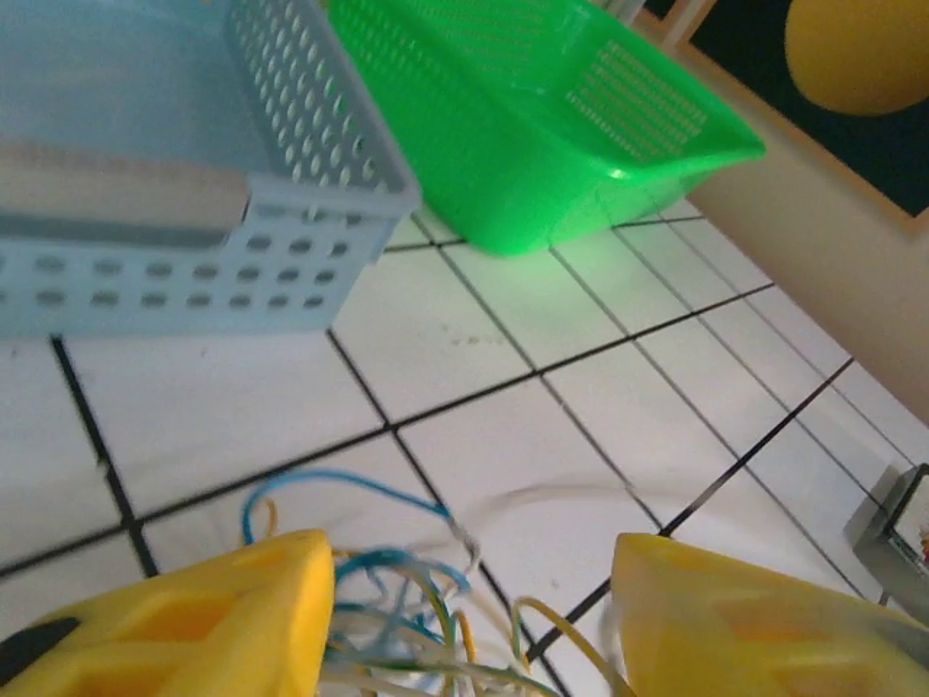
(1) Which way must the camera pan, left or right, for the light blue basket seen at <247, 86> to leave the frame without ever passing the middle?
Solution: Right
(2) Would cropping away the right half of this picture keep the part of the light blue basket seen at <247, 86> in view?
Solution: Yes
